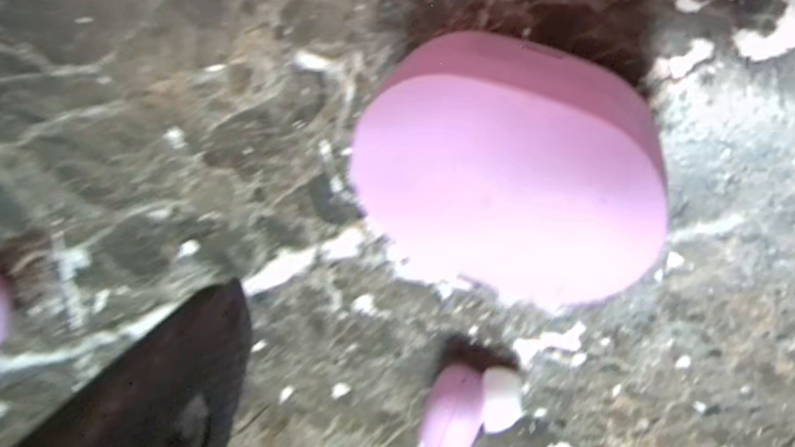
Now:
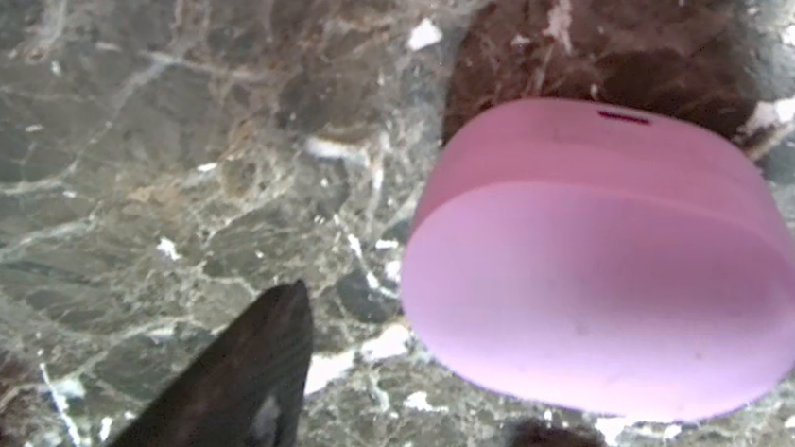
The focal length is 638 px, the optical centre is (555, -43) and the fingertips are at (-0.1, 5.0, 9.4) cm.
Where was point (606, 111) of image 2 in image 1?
[532, 46]
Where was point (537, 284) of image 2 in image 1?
[458, 158]
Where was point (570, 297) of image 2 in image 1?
[484, 171]
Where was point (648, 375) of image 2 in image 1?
[536, 246]
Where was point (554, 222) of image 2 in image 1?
[476, 110]
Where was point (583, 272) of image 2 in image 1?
[497, 152]
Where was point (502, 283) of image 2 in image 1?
[429, 153]
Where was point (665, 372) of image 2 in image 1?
[549, 245]
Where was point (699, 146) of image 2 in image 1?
[603, 79]
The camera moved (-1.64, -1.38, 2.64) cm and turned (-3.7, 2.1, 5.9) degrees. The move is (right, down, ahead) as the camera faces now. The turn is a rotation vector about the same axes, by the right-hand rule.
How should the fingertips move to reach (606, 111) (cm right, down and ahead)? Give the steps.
Match in image 1: (532, 46)
Lens distortion: small
With the camera's turn undone = (532, 46) rotated by (3.7, -2.1, -5.9) degrees = (516, 8)
Disparity in y = 8 - 111 = -103 px
Pixels from centre = 8 - (-43) = 51 px
Depth = (focal length · move down - pixels from centre · move ahead) / disparity = (638 · (-1.38) - 51 · 2.64) / (-103) = (-880.44 - 134.64) / (-103) = -1015.08 / (-103) = 9.9 cm
Right of the camera ≈ 0.8 cm
Down from the camera ≈ 2.2 cm
From the fingertips = (right, down, depth) - fingertips = (0.8, 2.2, 9.9) - (-0.1, 5.0, 9.4) = (0.9, -2.8, 0.5) cm
Between the fingers? no
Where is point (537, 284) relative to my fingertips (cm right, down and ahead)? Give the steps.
Match in image 1: (458, 158)
Lens distortion: small
With the camera's turn undone = (458, 158) rotated by (3.7, -2.1, -5.9) degrees = (455, 125)
Disparity in y = 125 - 284 = -159 px
Pixels from centre = 125 - (-43) = 168 px
Depth = (focal length · move down - pixels from centre · move ahead) / disparity = (638 · (-1.38) - 168 · 2.64) / (-159) = (-880.44 - 443.52) / (-159) = -1323.96 / (-159) = 8.3 cm
Right of the camera ≈ -0.2 cm
Down from the camera ≈ 4.0 cm
From the fingertips = (right, down, depth) - fingertips = (-0.2, 4.0, 8.3) - (-0.1, 5.0, 9.4) = (-0.1, -1.0, -1.1) cm
Between the fingers? maybe
